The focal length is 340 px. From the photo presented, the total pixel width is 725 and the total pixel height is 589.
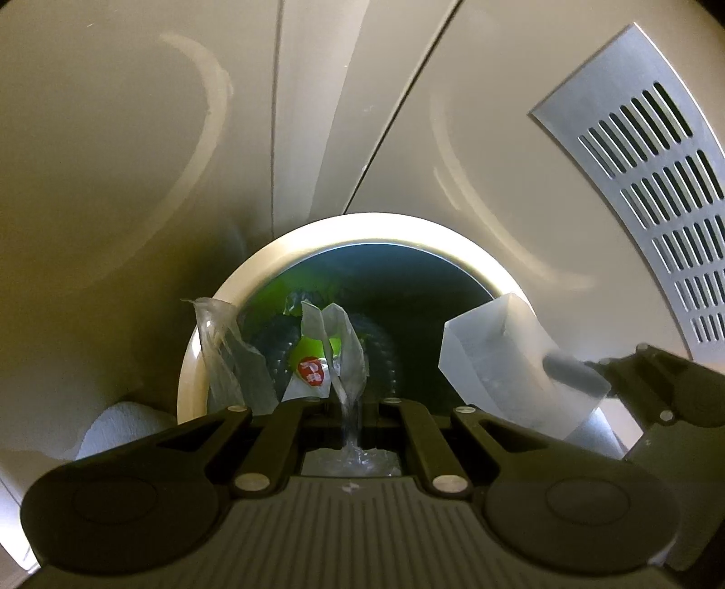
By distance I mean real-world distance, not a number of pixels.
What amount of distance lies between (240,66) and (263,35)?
0.014 m

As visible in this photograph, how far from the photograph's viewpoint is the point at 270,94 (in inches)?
4.88

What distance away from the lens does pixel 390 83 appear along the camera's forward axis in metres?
0.170

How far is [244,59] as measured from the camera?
0.091 meters

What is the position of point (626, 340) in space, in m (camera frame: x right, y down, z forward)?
(0.213, 0.029, 0.198)

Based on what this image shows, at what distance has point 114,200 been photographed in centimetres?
8.7

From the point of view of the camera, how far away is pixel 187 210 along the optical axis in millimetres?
138

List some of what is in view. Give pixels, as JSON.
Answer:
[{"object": "round bin", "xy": [290, 247]}, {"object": "clear crinkled plastic wrapper", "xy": [345, 354]}]

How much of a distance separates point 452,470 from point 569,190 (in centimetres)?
16.4

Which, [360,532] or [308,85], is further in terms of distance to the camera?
[308,85]

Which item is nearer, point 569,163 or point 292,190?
point 569,163

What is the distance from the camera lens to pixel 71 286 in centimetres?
9.0

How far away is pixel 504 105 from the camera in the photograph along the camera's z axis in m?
0.138

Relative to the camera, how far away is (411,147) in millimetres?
209

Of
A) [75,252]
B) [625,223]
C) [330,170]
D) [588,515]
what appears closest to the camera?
[588,515]

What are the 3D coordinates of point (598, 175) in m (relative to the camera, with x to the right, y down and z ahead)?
(0.124, -0.065, 0.129)

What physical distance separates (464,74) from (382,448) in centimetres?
17.4

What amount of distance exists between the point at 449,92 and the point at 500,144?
0.041m
